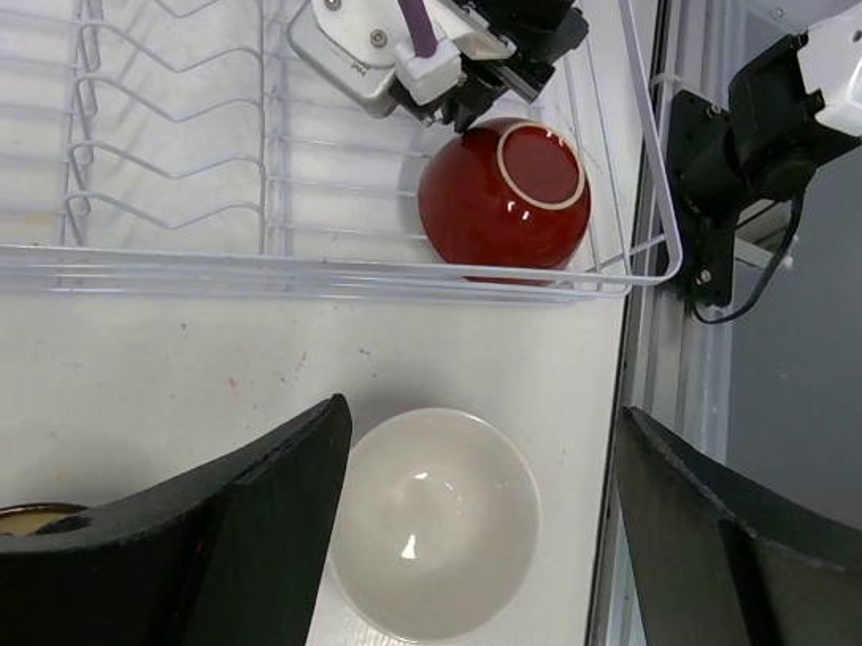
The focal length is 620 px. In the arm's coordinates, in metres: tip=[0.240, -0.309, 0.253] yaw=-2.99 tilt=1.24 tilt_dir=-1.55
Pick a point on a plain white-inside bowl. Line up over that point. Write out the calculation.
Plain white-inside bowl: pixel (432, 522)
Spot straight below the gripper: (342, 498)
Gap right in the picture ≈ 0.055 m
Gap up in the picture ≈ -0.011 m
Picture right, in the arm's axes = (cos(yaw), sin(yaw)) = (cos(-2.99), sin(-2.99)) = (-0.989, -0.151)
Picture up, in the arm's axes = (-sin(yaw), cos(yaw)) = (0.151, -0.989)
Move = gap right * picture right + gap up * picture up = 0.055 * (-0.989, -0.151) + (-0.011) * (0.151, -0.989) = (-0.056, 0.003) m
New position = tip + move = (0.240, -0.309) + (-0.056, 0.003) = (0.184, -0.306) m
Distance to move = sqrt((-0.056)^2 + 0.003^2) = 0.056 m
Lined up before moving (within 0.02 m)? 0.056 >= 0.02, so no
